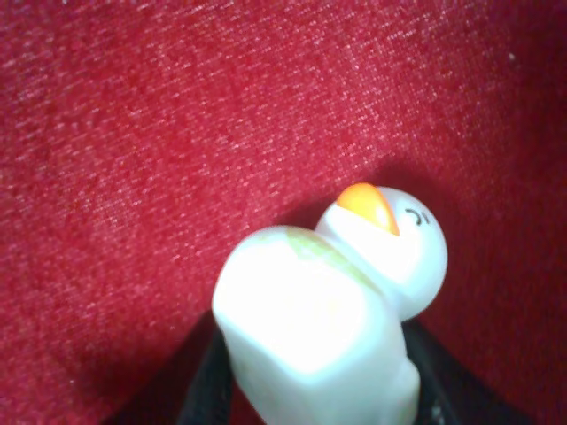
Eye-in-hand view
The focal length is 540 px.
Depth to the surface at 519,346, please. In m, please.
0.129 meters

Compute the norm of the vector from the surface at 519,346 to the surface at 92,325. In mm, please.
100 millimeters

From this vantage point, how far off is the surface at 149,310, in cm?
12.2 centimeters

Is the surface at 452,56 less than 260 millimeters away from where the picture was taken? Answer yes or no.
yes

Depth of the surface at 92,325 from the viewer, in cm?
12.2 centimeters

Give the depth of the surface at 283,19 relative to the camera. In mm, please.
111 millimeters

